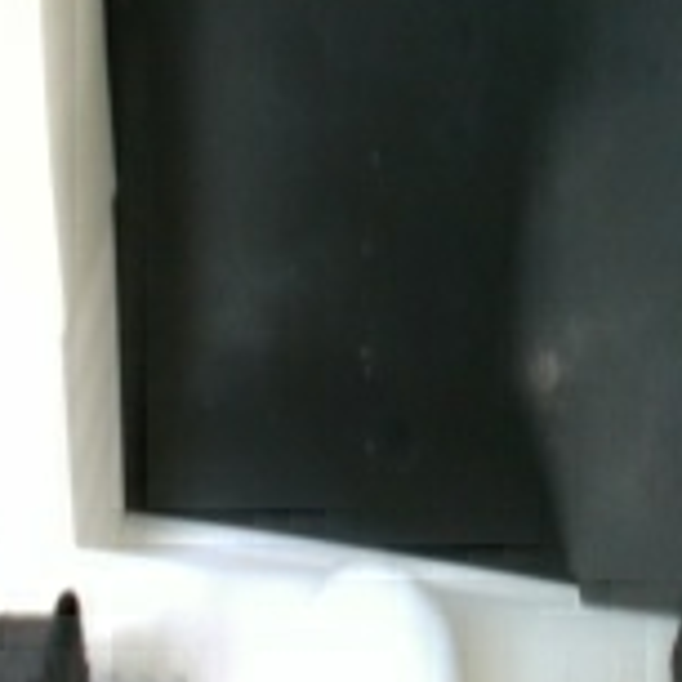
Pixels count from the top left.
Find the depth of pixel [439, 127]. ~14.1cm
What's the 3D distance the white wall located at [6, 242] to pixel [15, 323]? ~0.9cm
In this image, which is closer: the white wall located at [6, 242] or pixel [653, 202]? the white wall located at [6, 242]
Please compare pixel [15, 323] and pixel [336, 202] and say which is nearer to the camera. pixel [15, 323]
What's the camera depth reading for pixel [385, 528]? ~17.5cm
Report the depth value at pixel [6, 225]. ~11.6cm
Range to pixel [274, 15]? ~13.4cm
